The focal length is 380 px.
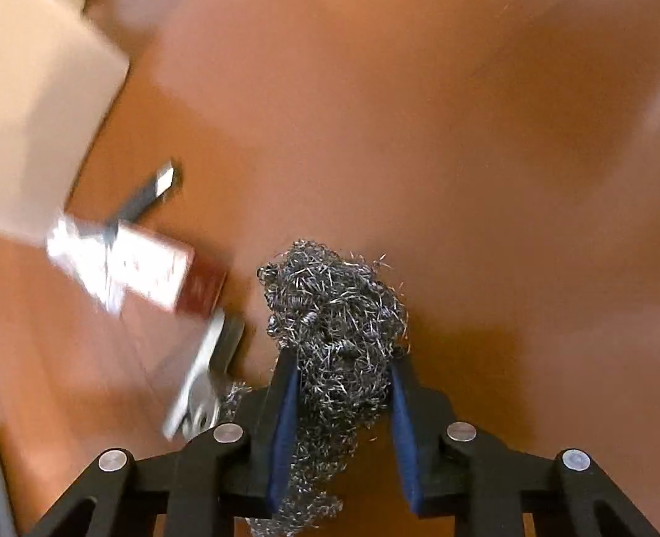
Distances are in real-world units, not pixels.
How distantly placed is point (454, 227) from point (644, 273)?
91 mm

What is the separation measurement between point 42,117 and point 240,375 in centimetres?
26.9

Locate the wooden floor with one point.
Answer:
[563, 150]

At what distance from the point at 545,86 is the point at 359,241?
0.417 feet

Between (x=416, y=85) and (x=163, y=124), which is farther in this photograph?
(x=163, y=124)

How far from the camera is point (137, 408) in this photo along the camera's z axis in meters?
0.20

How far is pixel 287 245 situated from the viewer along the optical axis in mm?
188

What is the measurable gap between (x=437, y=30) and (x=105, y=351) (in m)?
0.29

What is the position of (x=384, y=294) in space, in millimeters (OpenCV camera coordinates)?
(17, 8, 117)

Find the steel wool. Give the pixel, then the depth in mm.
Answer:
(337, 336), 111 mm

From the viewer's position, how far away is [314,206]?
0.19m

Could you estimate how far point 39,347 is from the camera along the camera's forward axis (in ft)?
0.82

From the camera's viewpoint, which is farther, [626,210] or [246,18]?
[246,18]

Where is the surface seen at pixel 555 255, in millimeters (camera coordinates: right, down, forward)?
(95, -5, 142)

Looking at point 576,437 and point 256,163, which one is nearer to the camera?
point 576,437

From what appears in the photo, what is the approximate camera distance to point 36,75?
21.1cm

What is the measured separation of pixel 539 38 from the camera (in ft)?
0.54

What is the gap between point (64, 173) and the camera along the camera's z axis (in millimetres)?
272

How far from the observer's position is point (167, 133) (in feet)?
0.80
